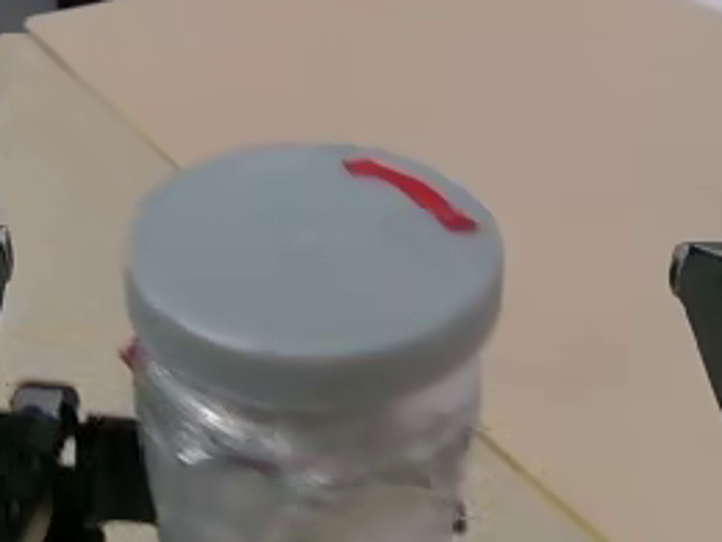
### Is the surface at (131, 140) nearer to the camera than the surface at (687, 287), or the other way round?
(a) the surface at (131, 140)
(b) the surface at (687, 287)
b

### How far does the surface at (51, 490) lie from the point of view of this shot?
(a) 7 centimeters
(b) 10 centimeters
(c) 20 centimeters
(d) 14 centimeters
c

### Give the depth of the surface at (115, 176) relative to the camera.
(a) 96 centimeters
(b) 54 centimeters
b

